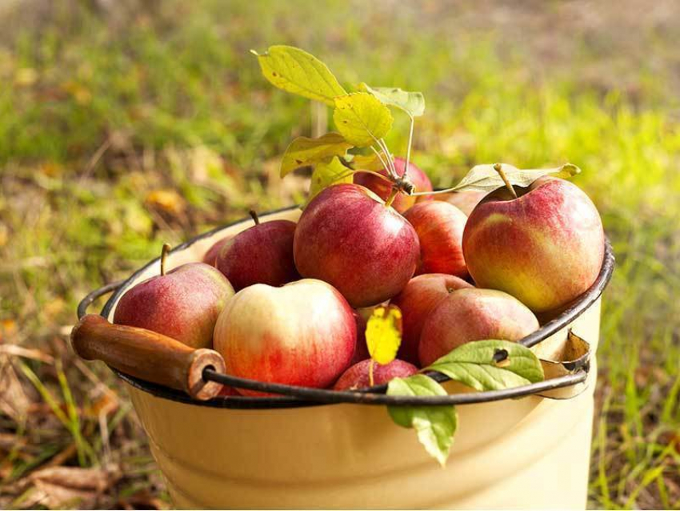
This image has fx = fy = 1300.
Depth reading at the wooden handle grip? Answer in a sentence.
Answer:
The estimated depth of the wooden handle grip from the camera is 66.7 centimetres.
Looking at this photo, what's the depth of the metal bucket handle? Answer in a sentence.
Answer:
The metal bucket handle is at a depth of 64.2 centimetres.
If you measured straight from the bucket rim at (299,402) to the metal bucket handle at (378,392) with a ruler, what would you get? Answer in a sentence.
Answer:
The bucket rim at (299,402) and the metal bucket handle at (378,392) sit about 3.9 centimetres from each other.
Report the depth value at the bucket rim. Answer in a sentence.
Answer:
From the lens, the bucket rim is about 64.3 centimetres away.
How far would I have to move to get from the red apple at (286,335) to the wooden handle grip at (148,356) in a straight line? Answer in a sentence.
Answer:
The segment joining the red apple at (286,335) and the wooden handle grip at (148,356) has a length of 7.3 centimetres.
